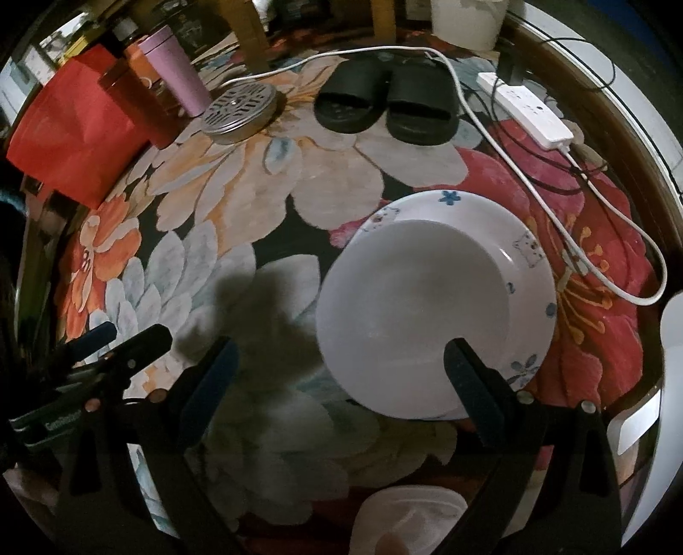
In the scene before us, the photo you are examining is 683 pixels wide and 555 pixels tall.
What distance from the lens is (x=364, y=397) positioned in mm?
136

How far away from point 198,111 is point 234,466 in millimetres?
595

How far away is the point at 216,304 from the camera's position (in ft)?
0.898

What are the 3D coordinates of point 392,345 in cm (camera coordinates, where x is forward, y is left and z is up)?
(16.0, -3.5, -4.6)

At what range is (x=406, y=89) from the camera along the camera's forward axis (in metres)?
0.277

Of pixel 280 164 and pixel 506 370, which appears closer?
pixel 506 370

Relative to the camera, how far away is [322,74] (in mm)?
384

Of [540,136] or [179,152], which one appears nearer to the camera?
[540,136]

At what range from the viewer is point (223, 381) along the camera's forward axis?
0.092 meters

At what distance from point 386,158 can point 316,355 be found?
0.241m

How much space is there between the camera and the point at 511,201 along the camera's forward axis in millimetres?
255

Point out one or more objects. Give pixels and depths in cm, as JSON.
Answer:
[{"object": "floral rug", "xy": [265, 188], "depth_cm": 31.2}]

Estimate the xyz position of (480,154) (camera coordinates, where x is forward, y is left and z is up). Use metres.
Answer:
(0.281, -0.186, 0.154)

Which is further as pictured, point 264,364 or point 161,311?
point 161,311

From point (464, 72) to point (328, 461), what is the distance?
620mm

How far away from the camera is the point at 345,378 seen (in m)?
0.142

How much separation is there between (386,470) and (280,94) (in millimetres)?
553

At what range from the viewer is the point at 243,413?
0.231 m
